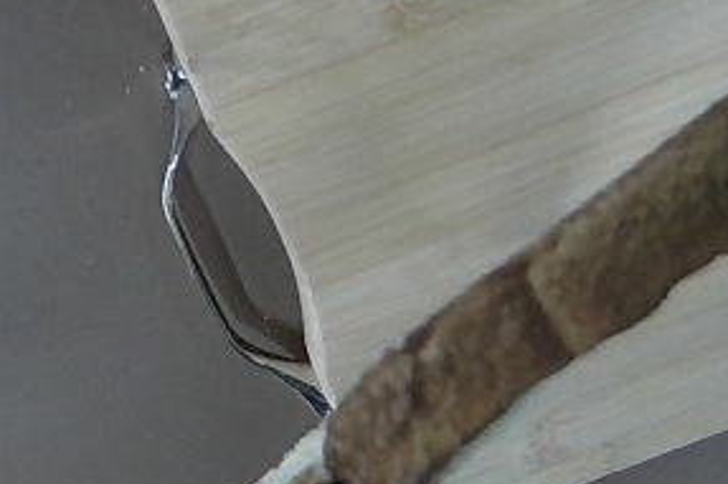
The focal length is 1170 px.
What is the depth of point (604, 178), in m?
0.28
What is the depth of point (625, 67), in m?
0.27
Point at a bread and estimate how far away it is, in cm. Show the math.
Position in the image: (714, 183)
Opposite edges: (439, 313), (511, 401)
Span in pixels = √((511 − 439)² + (401 − 313)²) = 114 px
True span ≈ 1.4 cm
Depth = focal length × true span ÷ span in pixels = 1170 × 1.4 ÷ 114 = 14.4 cm
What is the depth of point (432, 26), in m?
0.25
